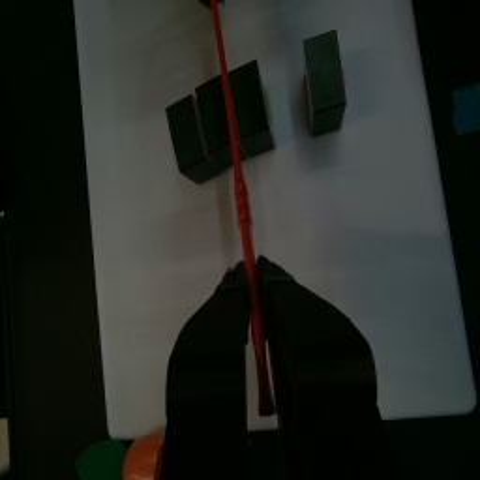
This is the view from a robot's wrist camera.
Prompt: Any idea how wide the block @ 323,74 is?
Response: 21 mm

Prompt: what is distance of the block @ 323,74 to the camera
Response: 169 mm

